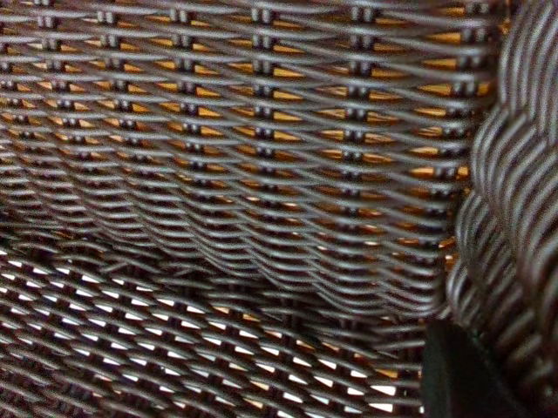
**For this image, determine the depth of the spot at column 140, row 246. Use inches. Leave out the unit.**
9.1

**Can you tell how far the spot at column 308, row 365 is from the camera (inches)? Leave out the unit.**
8.0

**What depth does the camera see the spot at column 381, row 385 at (inches)? Leave out the unit.**
7.7

**What is the distance between the camera and the spot at column 109, row 286 (inches)? Leave out the unit.**
9.2

**Which is more close to camera, the spot at column 526, row 366 or the spot at column 244, row 354?**
spot at column 526, row 366

